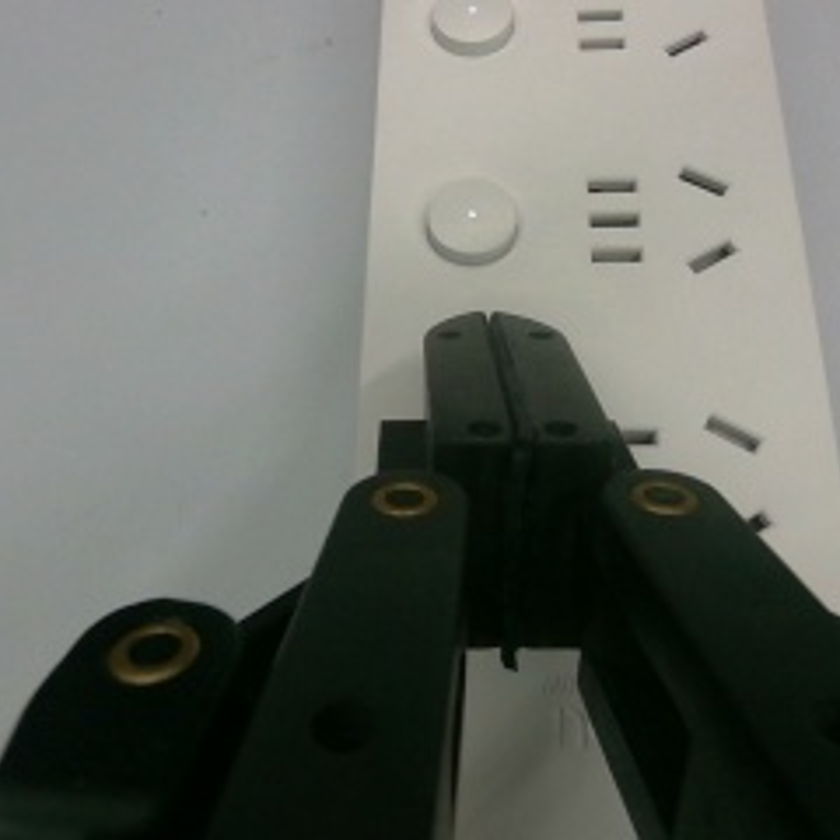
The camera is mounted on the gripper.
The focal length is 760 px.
- how wide the round white button at 474,218 is?
- 0.015 meters
- What's the camera depth reading for the power strip at 603,264?
- 0.122 meters
- What's the distance between the round white button at 474,218 and the power strip at 603,264?
- 0.022 meters
